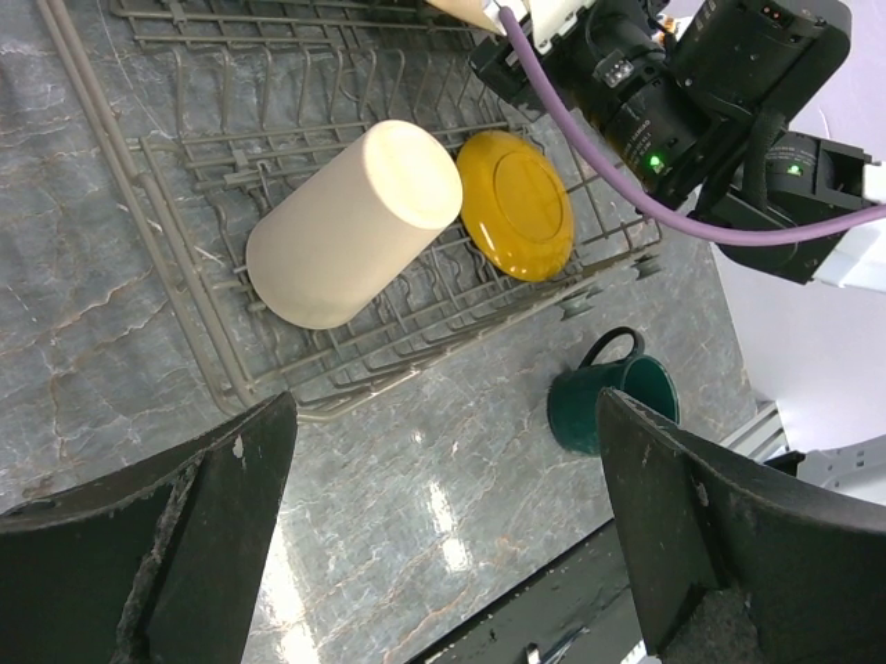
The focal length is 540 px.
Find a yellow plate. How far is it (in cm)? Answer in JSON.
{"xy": [515, 210], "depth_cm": 48.6}
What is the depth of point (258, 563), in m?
0.120
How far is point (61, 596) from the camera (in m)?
0.061
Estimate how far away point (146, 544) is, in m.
0.077
